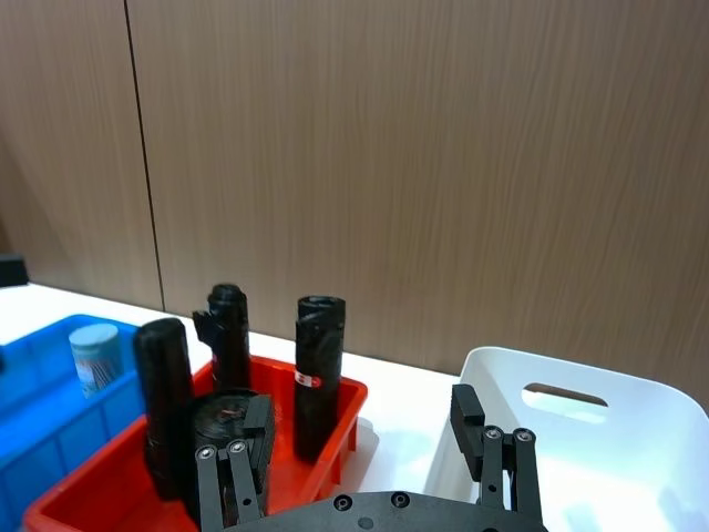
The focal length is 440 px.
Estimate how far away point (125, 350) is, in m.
0.51
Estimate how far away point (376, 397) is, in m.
0.55
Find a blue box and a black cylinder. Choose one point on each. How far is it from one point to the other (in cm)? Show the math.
Blue box: at (52, 427), depth ~ 36.8 cm
Black cylinder: at (321, 313), depth ~ 39.5 cm
Gap across the image ~ 24.7 cm
Depth gap = 39.5 - 36.8 = 2.7 cm
Distance = sqrt(gap across the image**2 + depth gap**2) = sqrt(24.7**2 + 2.7**2) = 24.8 cm
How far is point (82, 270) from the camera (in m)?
0.76
